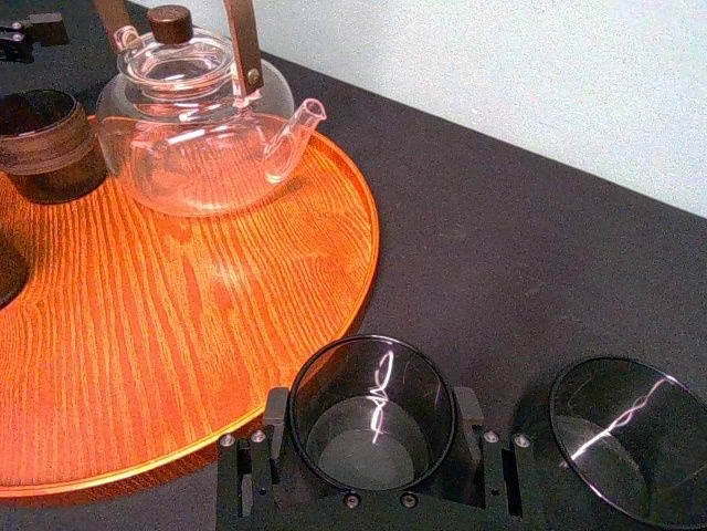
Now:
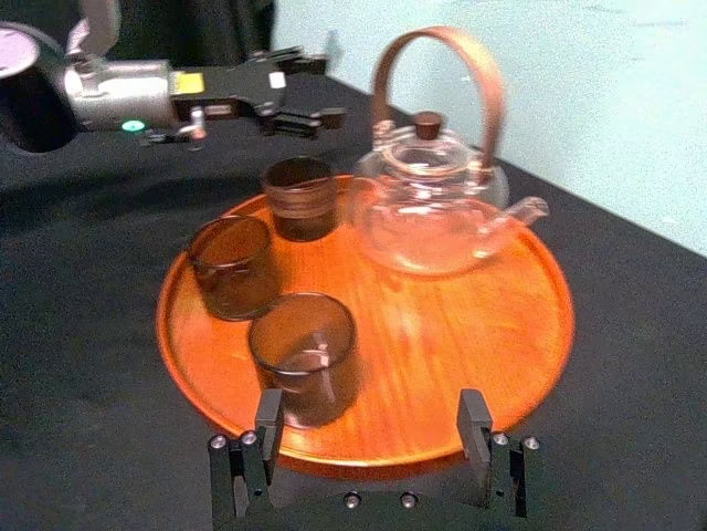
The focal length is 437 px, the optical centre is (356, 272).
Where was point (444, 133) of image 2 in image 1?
[201, 34]
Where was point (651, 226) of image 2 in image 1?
[460, 119]
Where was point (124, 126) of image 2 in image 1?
out of view
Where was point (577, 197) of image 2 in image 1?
[387, 99]
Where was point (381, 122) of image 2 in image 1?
[119, 29]
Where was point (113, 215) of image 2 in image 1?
out of view
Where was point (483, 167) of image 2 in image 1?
[242, 70]
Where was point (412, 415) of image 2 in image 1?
[204, 389]
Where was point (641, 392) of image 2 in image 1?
[455, 296]
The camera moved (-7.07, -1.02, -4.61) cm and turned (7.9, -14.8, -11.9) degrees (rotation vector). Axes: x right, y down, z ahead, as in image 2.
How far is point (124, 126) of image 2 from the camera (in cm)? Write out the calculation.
In image 1: out of view, so can't triangulate
Estimated depth ≈ 37.5 cm
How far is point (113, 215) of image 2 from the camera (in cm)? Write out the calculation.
In image 1: out of view, so can't triangulate
Estimated depth ≈ 48.2 cm
